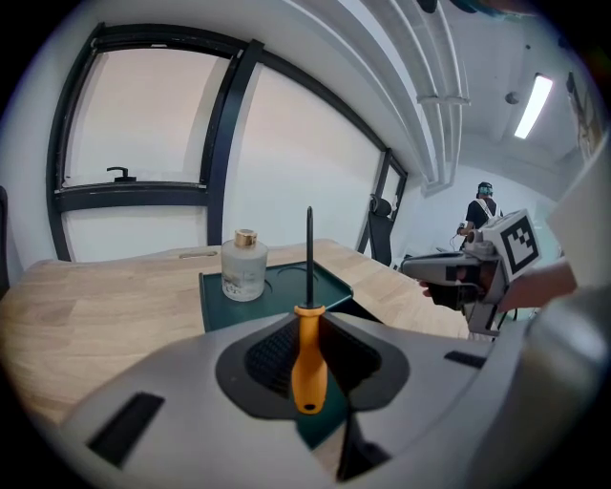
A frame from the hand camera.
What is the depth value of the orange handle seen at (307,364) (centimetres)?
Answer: 9.7 centimetres
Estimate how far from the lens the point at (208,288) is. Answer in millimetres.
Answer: 183 millimetres
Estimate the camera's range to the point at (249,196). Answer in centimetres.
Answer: 78.3 centimetres
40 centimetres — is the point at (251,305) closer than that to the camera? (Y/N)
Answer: Y
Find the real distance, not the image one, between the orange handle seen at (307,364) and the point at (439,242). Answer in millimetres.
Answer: 3265 millimetres
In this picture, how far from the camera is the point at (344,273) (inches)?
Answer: 18.8 inches
